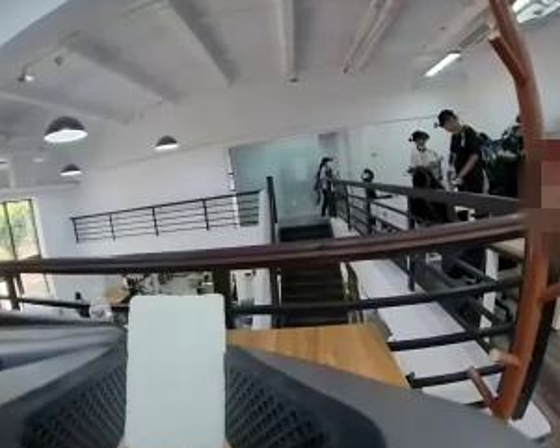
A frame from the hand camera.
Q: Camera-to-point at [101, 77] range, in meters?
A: 3.45 m
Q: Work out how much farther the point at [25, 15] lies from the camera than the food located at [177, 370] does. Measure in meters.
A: 0.64 m
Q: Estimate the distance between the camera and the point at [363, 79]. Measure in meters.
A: 5.74 m
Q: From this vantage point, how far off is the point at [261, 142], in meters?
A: 5.80 m
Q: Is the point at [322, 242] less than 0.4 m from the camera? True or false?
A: False
